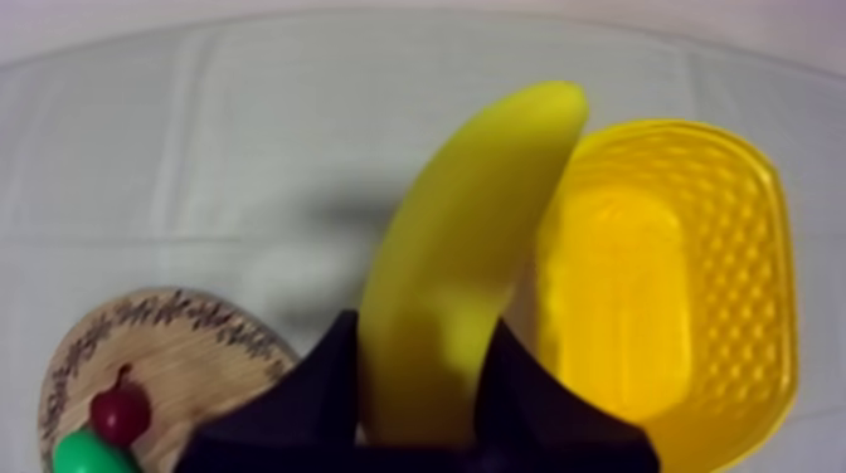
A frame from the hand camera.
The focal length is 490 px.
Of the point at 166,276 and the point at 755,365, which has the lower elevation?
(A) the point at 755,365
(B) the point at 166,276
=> (B) the point at 166,276
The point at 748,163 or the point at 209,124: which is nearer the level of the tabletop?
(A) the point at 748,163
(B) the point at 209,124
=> (B) the point at 209,124
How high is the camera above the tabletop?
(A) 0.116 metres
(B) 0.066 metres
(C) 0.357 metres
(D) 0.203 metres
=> (C) 0.357 metres
